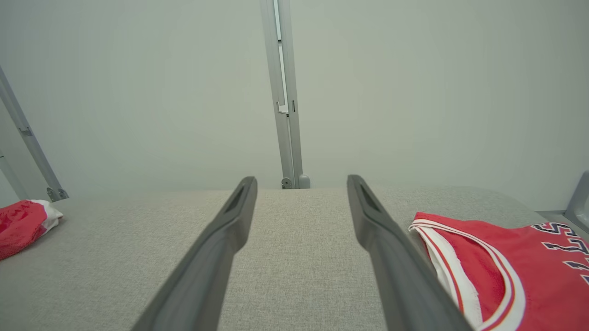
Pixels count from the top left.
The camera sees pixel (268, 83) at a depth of 70 cm.
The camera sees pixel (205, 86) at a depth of 72 cm.
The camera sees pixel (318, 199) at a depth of 43 cm.
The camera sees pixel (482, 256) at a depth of 24 cm.
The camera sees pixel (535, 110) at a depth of 65 cm.
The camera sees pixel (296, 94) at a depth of 71 cm.
